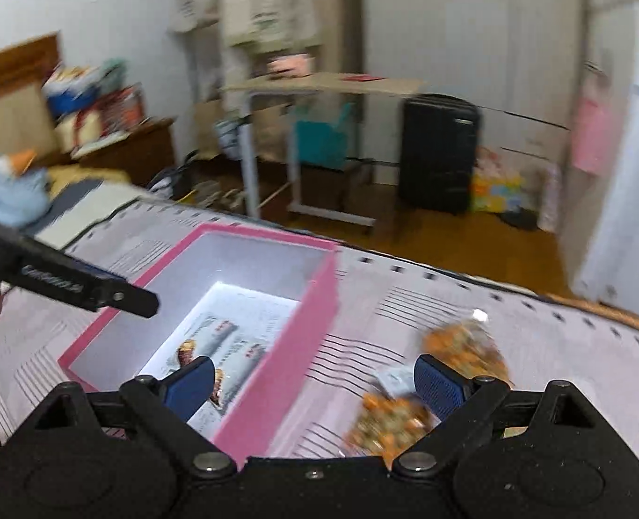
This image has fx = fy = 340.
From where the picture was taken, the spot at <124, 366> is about 37.2 cm away.
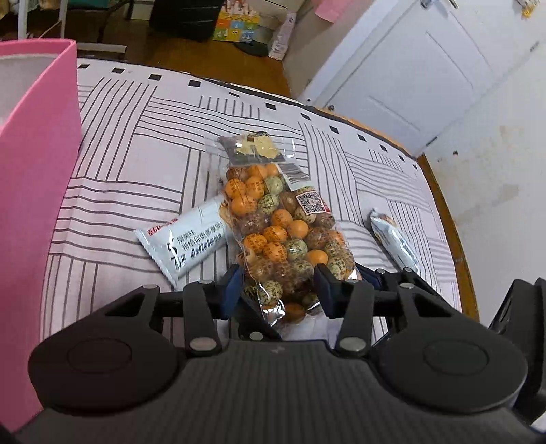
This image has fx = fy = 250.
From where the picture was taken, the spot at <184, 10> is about 91.2 cm away.
